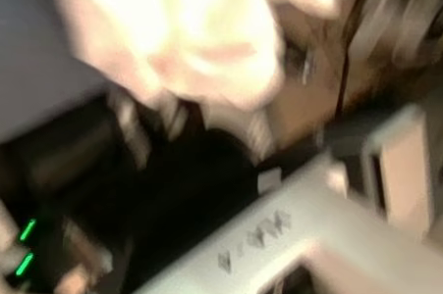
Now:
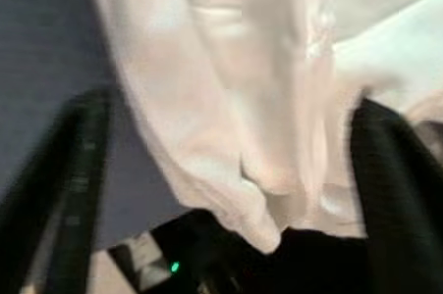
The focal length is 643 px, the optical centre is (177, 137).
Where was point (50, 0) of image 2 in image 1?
out of view
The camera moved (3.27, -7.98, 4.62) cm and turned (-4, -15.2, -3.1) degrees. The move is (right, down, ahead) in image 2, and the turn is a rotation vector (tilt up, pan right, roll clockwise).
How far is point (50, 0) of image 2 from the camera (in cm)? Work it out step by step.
Same point in image 1: out of view, so can't triangulate
Estimated depth ~ 20.0 cm
